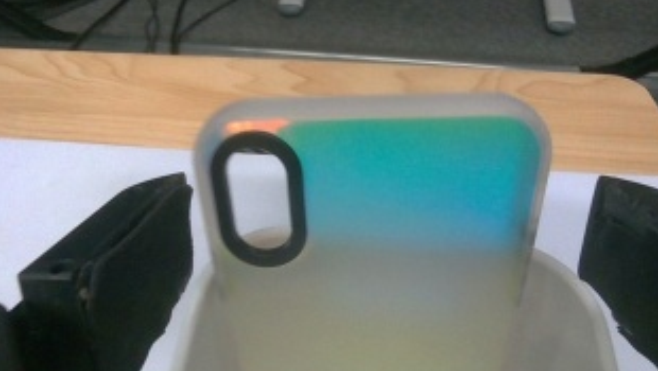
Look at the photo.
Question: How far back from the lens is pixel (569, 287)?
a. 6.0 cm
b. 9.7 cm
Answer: b

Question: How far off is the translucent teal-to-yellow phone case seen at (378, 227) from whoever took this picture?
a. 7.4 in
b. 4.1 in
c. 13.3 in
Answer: b

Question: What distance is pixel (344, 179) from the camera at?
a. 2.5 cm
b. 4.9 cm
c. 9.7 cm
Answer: c

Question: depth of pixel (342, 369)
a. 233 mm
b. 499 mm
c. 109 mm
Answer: c

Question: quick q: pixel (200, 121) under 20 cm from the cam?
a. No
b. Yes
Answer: a

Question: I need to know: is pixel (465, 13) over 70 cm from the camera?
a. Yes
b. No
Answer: a

